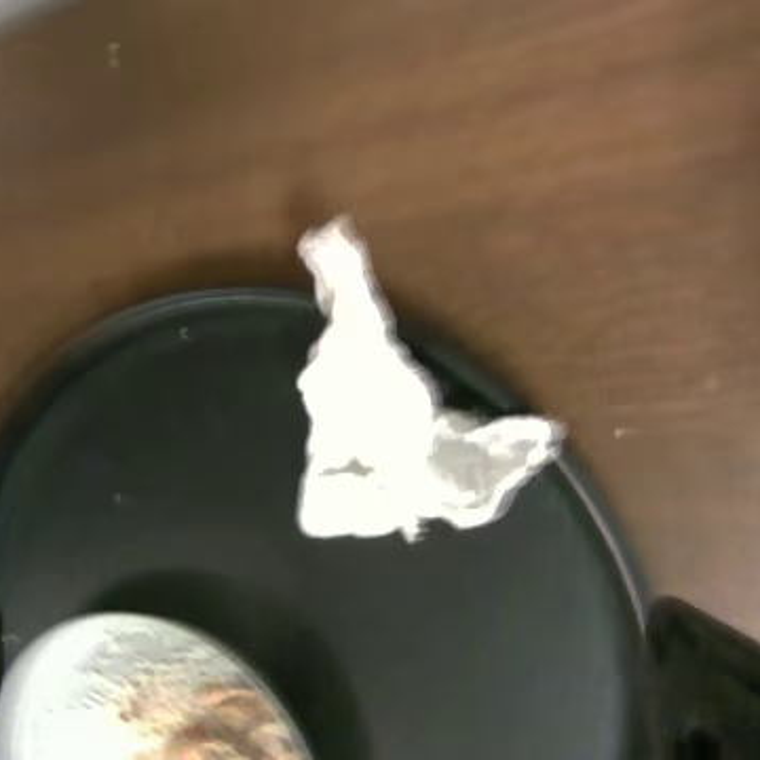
fingertip line-up move for the round black tray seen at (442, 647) - right by 5.4 centimeters, down by 15.9 centimeters
fingertip plane to the round black tray - 15.1 centimeters
